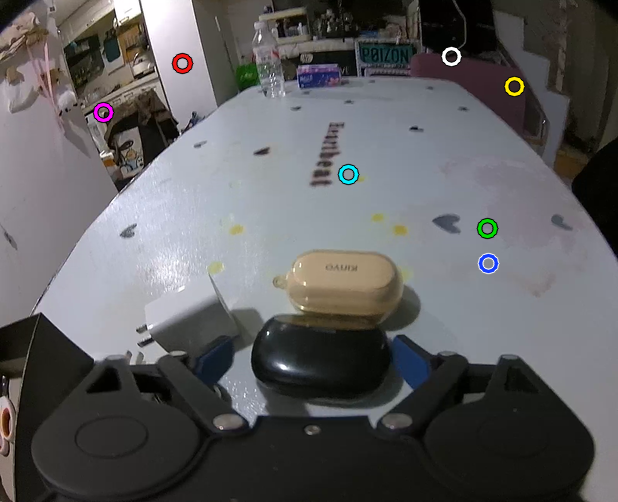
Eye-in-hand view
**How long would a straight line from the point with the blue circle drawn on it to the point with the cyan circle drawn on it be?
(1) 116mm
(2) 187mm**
2

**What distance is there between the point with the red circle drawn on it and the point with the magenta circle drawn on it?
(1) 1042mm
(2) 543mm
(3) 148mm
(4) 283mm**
1

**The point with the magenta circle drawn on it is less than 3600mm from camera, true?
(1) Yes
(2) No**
1

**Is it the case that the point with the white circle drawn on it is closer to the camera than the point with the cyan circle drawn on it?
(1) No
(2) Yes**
1

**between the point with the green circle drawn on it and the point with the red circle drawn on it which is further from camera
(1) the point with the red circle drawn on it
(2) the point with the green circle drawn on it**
1

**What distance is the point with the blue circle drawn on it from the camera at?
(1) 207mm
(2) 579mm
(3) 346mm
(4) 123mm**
1

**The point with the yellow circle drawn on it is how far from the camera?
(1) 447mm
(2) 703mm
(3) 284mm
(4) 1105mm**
4

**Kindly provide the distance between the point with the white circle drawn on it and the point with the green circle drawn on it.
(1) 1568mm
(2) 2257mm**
1

